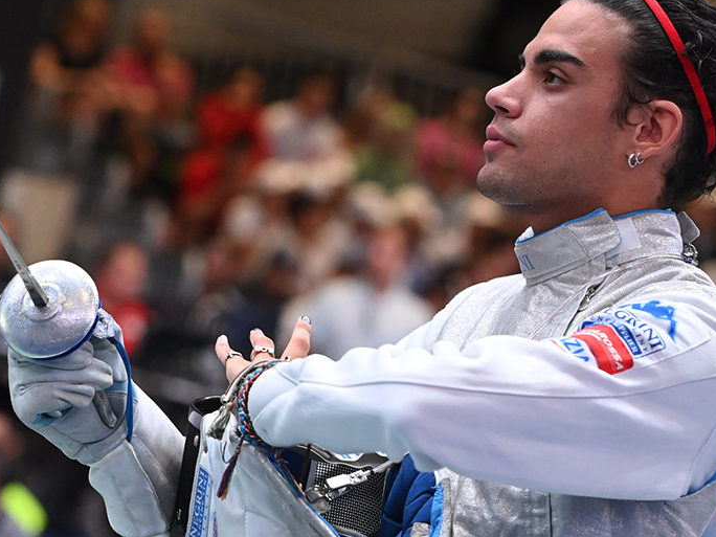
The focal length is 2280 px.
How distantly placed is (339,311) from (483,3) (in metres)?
9.58

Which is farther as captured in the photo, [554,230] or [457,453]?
[554,230]

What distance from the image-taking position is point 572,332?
3286 mm

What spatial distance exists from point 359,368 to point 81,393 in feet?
2.07

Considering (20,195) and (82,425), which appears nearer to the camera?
(82,425)

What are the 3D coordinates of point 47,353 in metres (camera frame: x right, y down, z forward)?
(-0.44, 0.12, 3.23)

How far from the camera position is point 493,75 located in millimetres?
19429

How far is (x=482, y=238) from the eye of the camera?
12915 mm

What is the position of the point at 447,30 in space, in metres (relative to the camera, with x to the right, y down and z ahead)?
(0.80, -2.13, 20.52)

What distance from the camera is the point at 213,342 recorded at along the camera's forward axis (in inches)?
437

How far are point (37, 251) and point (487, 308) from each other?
8.81 meters

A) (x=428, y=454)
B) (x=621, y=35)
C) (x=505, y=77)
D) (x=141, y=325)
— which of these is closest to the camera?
(x=428, y=454)

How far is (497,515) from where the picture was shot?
3.14m

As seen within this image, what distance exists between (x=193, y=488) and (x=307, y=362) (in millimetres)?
665

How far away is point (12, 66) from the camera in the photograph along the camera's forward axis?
525 inches

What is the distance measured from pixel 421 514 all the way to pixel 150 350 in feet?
25.3

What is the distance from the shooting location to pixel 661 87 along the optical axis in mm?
3416

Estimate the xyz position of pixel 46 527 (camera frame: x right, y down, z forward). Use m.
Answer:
(-1.40, 1.16, 10.22)

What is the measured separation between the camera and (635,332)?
2894mm

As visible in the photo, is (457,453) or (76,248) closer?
(457,453)

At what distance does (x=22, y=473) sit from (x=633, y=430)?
783 centimetres

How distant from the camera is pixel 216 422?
11.0ft

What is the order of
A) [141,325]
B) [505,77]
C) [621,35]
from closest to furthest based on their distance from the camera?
[621,35], [141,325], [505,77]
